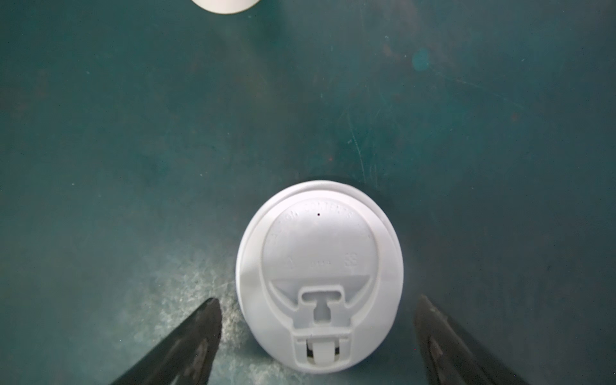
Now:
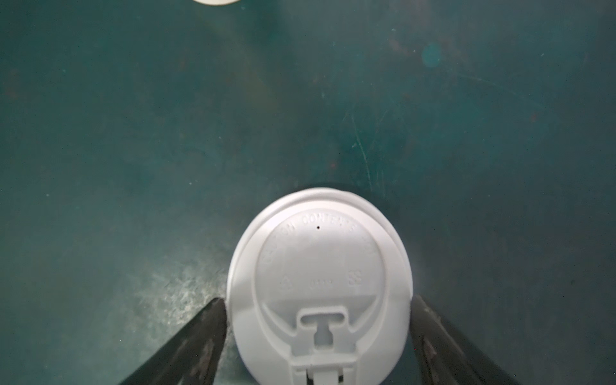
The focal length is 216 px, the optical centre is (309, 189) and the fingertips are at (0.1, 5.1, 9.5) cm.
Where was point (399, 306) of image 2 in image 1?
[390, 286]
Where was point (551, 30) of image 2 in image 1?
[531, 38]
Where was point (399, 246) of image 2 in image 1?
[391, 232]
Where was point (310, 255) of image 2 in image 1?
[311, 239]
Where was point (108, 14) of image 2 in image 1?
[127, 21]
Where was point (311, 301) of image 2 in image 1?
[311, 280]
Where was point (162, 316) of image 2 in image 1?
[175, 294]
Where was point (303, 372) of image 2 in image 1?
[303, 341]
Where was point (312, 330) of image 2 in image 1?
[312, 306]
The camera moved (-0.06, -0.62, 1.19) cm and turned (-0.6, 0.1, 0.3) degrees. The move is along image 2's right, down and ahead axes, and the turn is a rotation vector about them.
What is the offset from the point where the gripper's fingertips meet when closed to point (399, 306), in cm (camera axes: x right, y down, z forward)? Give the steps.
Match in image 1: (390, 286)
Lens distortion: small
Corrected for the turn = (390, 286) rotated by (0.6, -0.1, -0.3) degrees = (390, 283)
Parallax in y = 283 − 306 = -23 px
Pixels from centre = 283 − 189 = 94 px
Depth = (focal length × move down − pixels from centre × move ahead) / parallax = (216 × (-0.62) − 94 × 1.19) / (-23) = (-133.92 − 111.86) / (-23) = -245.78 / (-23) = 10.7 cm
Right of the camera ≈ 4.4 cm
Down from the camera ≈ 5.4 cm
Offset = (right, down, depth) − fingertips = (4.4, 5.4, 10.7) − (0.1, 5.1, 9.5) = (4.3, 0.3, 1.2) cm
If I closed now, would that point be between the fingertips? maybe
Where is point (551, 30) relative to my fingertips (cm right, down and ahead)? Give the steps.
Match in image 1: (531, 38)
Lens distortion: small
Corrected for the turn = (531, 38) rotated by (0.6, -0.1, -0.3) degrees = (531, 34)
Parallax in x = 531 − 551 = -20 px
Pixels from centre = 531 − 309 = 222 px
Depth = (focal length × move right − pixels from centre × move ahead) / parallax = (216 × (-0.06) − 222 × 1.19) / (-20) = (-12.96 − 264.18) / (-20) = -277.14 / (-20) = 13.9 cm
Right of the camera ≈ 15.6 cm
Down from the camera ≈ -9.7 cm
Offset = (right, down, depth) − fingertips = (15.6, -9.7, 13.9) − (0.1, 5.1, 9.5) = (15.5, -14.8, 4.4) cm
If I closed now, would that point be between the fingertips? no
